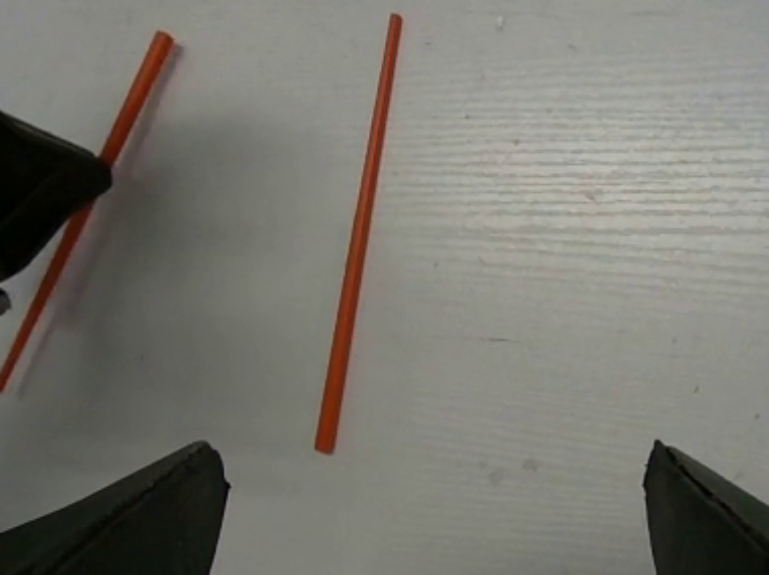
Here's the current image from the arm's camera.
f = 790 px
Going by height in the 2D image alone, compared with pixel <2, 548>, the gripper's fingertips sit higher.
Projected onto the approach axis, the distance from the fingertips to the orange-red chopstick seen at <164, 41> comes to 26.2 cm.
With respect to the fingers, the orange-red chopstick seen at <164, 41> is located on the left.
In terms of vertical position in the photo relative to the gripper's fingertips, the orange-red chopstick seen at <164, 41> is further up.
